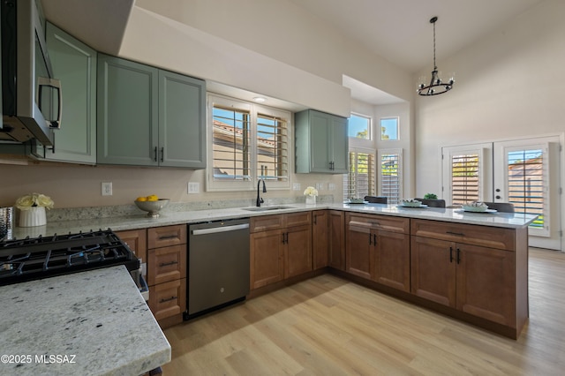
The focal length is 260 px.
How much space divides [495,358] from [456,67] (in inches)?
228

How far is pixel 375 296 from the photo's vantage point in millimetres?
2848

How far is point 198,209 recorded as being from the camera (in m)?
2.96

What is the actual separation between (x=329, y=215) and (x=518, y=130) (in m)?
4.24

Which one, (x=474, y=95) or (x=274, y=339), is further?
(x=474, y=95)

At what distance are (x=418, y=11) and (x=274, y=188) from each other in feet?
12.1

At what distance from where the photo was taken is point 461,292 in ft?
7.48

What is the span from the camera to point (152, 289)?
6.81 feet

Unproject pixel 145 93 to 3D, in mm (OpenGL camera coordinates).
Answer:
(-1205, 833, -2305)

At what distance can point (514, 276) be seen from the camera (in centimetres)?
201

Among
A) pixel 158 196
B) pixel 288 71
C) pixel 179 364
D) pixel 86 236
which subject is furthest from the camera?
pixel 288 71

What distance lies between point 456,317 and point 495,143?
426 cm

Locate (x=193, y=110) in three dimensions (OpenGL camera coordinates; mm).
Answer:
(-877, 763, -2594)

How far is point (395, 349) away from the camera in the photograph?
1.94m

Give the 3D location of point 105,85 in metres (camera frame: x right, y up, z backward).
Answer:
(-1.42, 0.82, -2.10)

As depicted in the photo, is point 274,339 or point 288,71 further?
point 288,71

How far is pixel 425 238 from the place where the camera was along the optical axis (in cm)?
252

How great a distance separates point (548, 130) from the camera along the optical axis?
456 cm

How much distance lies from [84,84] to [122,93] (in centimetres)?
27

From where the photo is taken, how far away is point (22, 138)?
1.18 m

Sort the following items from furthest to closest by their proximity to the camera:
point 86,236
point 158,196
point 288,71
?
point 288,71 → point 158,196 → point 86,236

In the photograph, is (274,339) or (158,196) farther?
(158,196)

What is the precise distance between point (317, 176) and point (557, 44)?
4.71 m
